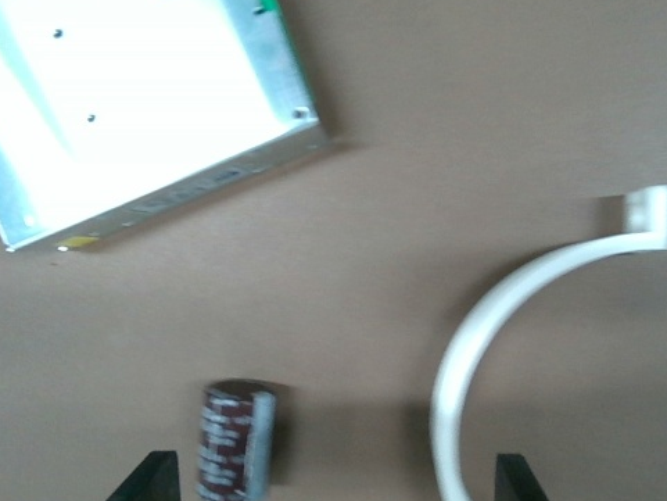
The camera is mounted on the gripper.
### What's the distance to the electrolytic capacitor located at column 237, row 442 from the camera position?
8.5 in

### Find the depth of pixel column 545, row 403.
8.9 in

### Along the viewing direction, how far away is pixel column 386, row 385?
9.2 in

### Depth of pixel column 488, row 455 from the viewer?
9.0 in

